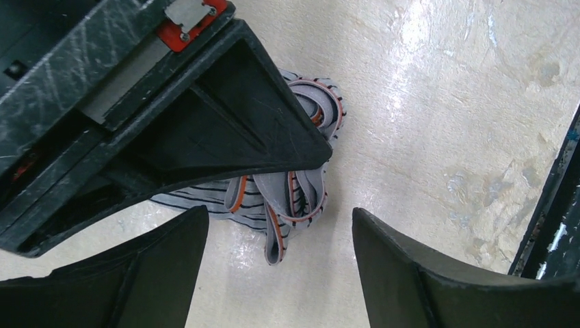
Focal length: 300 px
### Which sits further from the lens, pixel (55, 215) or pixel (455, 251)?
pixel (455, 251)

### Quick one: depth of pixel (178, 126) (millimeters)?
approximately 101 mm

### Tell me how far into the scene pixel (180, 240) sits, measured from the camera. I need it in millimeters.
approximately 112 mm

